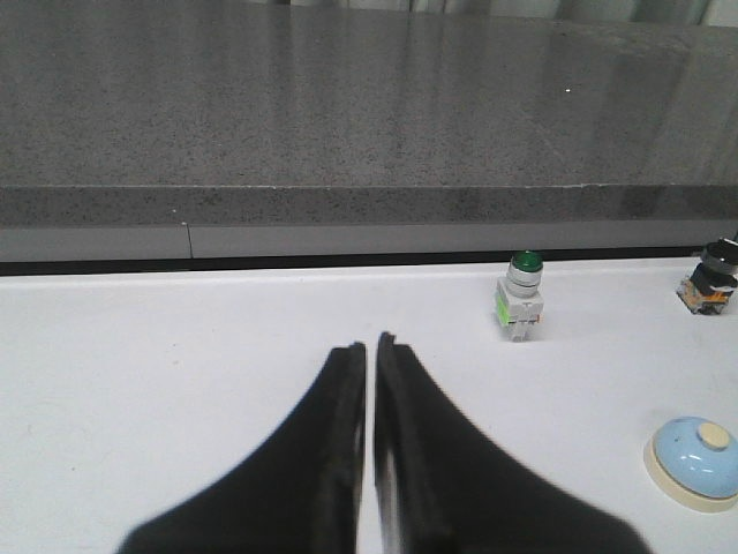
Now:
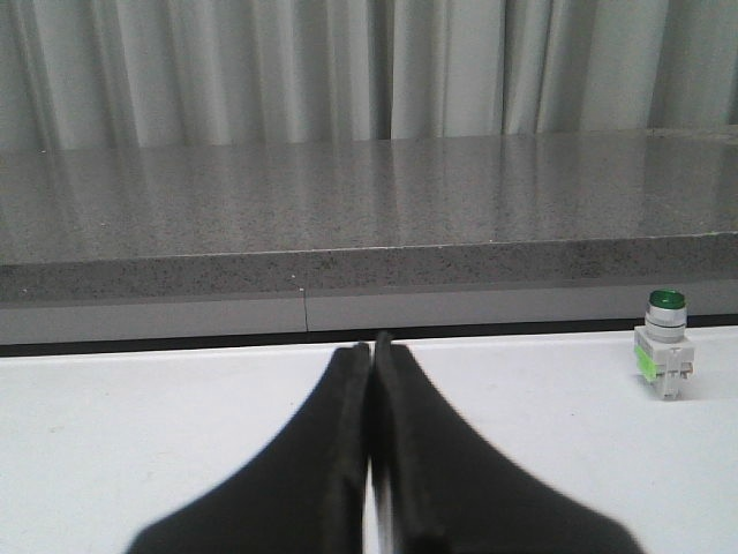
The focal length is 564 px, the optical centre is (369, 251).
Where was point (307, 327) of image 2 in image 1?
[191, 254]
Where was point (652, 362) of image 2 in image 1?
[506, 313]
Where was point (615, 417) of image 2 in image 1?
[469, 359]
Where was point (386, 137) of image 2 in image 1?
[285, 2]
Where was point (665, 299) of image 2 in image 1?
[526, 263]
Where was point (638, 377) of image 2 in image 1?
[495, 317]
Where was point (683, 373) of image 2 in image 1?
[531, 321]
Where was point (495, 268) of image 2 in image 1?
[381, 209]
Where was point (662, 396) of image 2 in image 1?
[512, 337]
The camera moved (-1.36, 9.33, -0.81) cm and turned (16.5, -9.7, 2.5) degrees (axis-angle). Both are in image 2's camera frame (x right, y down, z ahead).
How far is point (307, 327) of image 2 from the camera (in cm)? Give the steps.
In image 1: (191, 254)
Lens distortion: small
With the camera's turn undone = (191, 254) rotated by (-16.5, 9.7, -2.5) degrees = (290, 424)
Parallax in y = 424 - 327 = 97 px
Pixels from centre = 424 - 251 = 173 px
Depth = (focal length * move down - pixels from centre * move ahead) / parallax = (564 * 9.33 - 173 * (-0.81)) / 97 = (5262.12 - (-140.13)) / 97 = 5402.25 / 97 = 55.7 cm
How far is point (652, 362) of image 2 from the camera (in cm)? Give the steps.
In image 1: (506, 313)
Lens distortion: small
With the camera's turn undone = (506, 313) rotated by (-16.5, 9.7, -2.5) degrees = (636, 488)
Parallax in y = 488 - 362 = 126 px
Pixels from centre = 488 - 251 = 237 px
Depth = (focal length * move down - pixels from centre * move ahead) / parallax = (564 * 9.33 - 237 * (-0.81)) / 126 = (5262.12 - (-191.97)) / 126 = 5454.09 / 126 = 43.3 cm
